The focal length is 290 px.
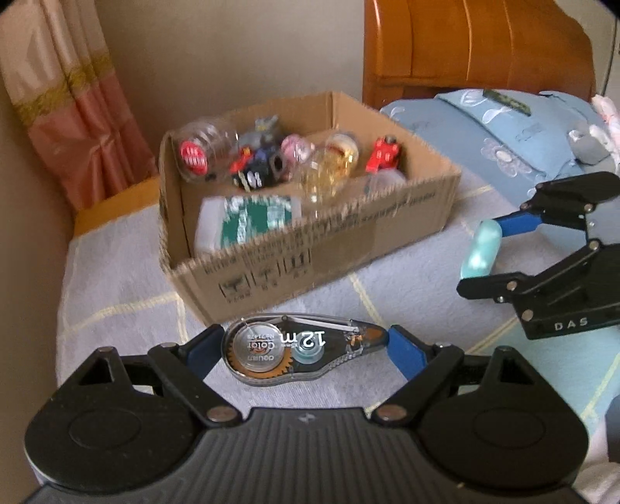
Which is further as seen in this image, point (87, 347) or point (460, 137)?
point (460, 137)

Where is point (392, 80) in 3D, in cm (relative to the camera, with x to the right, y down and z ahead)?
(24.5, -51.3, 68.4)

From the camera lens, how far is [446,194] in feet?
0.76

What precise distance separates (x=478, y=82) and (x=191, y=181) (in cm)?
101.9

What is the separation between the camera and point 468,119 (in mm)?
670

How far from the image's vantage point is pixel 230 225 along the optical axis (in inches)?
8.53

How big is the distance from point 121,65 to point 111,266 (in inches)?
27.77

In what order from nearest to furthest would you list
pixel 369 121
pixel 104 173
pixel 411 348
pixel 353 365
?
1. pixel 411 348
2. pixel 353 365
3. pixel 369 121
4. pixel 104 173

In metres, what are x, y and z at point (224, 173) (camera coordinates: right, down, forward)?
(-0.094, -0.099, 0.311)

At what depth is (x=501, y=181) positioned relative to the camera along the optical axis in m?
0.51

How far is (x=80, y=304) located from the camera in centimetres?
23.7

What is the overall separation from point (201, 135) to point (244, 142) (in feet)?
0.19

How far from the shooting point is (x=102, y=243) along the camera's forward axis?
0.29 meters

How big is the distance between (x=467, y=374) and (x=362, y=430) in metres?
0.05

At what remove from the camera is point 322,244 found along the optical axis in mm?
207

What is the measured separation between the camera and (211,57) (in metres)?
0.66

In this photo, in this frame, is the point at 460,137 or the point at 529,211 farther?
the point at 460,137

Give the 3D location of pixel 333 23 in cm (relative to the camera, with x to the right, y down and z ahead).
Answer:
(8.4, -74.1, 67.5)

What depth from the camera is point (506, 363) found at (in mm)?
76

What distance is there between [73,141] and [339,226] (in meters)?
0.59

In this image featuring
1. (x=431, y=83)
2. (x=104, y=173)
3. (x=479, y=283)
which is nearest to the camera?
(x=479, y=283)

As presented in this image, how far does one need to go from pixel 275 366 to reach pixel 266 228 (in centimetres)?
11.4

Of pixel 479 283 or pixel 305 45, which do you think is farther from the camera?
pixel 305 45
